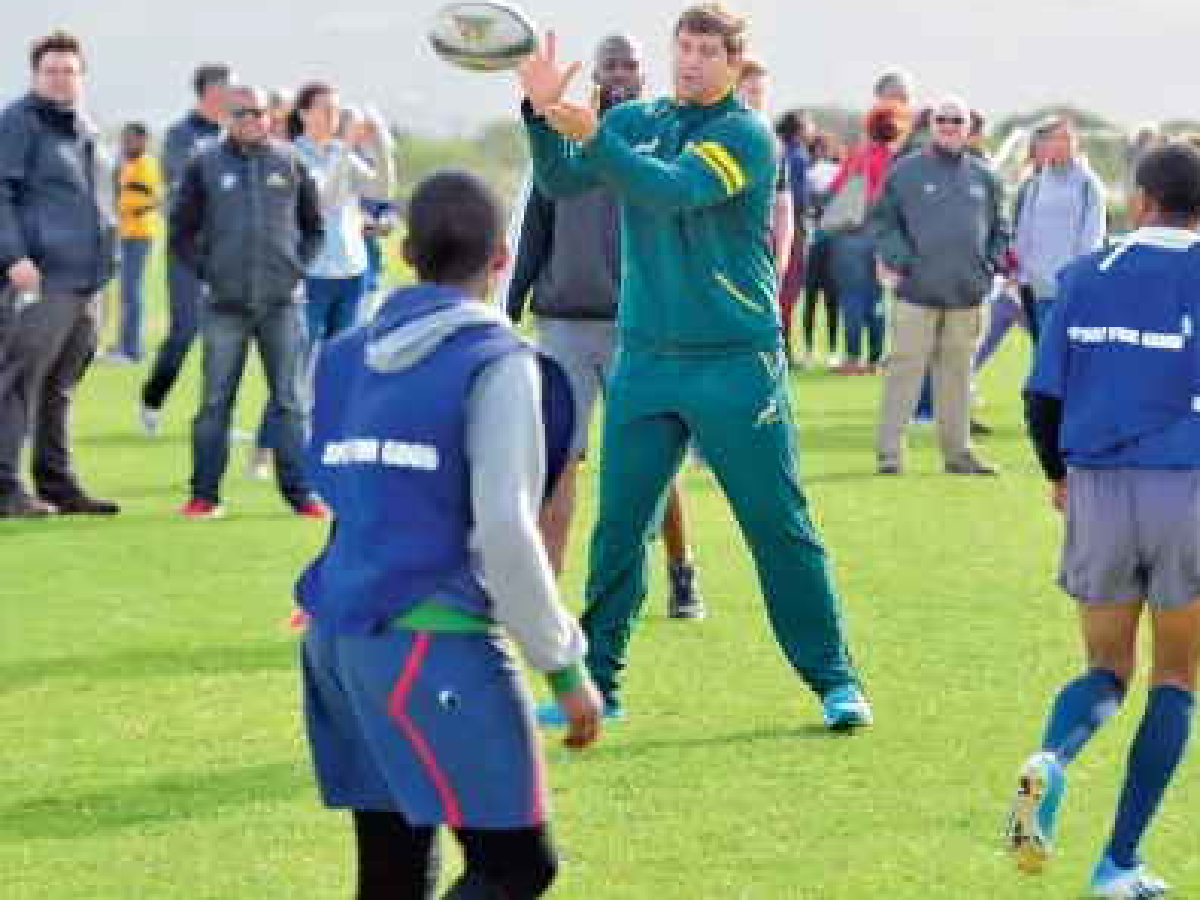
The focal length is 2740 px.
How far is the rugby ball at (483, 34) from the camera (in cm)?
688.7
